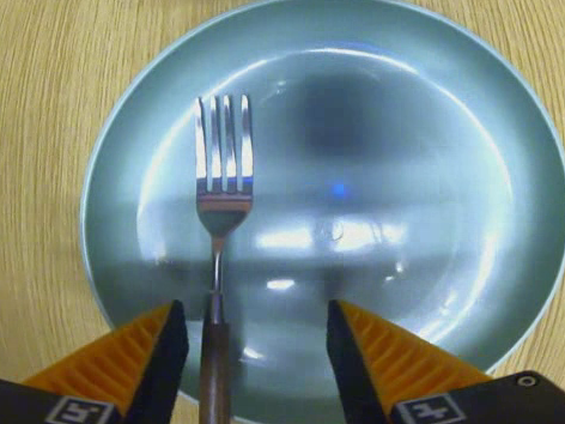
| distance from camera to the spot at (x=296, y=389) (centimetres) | 16.4 |
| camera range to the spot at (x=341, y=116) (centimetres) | 15.9 |
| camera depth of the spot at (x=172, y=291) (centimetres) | 16.5 |
